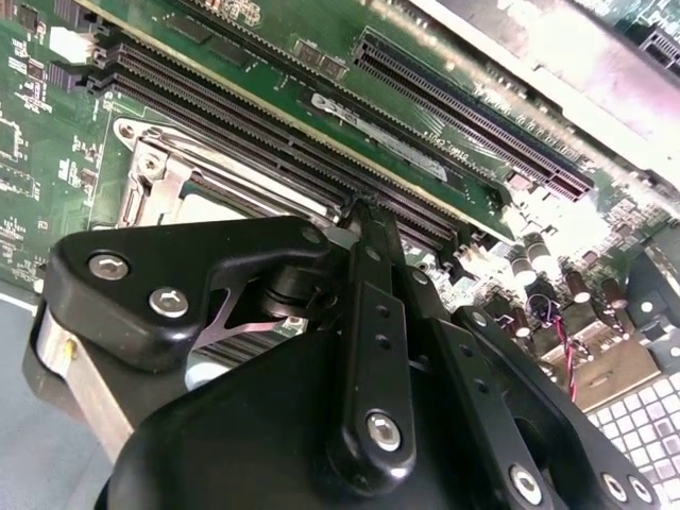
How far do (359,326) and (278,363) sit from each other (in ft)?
0.059

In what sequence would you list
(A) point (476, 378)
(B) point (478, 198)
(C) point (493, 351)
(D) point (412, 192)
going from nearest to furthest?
(A) point (476, 378)
(C) point (493, 351)
(B) point (478, 198)
(D) point (412, 192)

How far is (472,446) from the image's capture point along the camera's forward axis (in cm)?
7.1

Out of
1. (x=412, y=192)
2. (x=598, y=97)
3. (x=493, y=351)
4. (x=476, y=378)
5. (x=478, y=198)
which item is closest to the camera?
(x=598, y=97)

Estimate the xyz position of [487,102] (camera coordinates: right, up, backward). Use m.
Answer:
(0.047, 0.048, -0.134)

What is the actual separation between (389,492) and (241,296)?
63mm

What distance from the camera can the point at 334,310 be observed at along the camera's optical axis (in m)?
0.105

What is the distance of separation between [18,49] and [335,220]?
0.397ft

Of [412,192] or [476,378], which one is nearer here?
[476,378]

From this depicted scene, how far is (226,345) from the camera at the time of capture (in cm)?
22.1

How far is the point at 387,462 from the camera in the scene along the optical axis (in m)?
0.060

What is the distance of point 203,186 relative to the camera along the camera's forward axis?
0.161 m

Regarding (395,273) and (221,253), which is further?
(395,273)

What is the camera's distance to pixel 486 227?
12.5cm

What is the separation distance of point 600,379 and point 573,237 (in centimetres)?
6.2

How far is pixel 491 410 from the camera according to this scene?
7.8 centimetres

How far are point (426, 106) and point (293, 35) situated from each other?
0.150 ft

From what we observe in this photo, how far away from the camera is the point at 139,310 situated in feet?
0.230

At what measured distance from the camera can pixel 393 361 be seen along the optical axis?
80 mm

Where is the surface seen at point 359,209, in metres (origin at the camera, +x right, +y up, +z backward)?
(0.007, 0.015, -0.150)

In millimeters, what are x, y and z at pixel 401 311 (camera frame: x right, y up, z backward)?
(14, -14, -98)

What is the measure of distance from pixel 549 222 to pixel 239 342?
0.513 ft

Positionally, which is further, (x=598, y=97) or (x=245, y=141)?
(x=245, y=141)
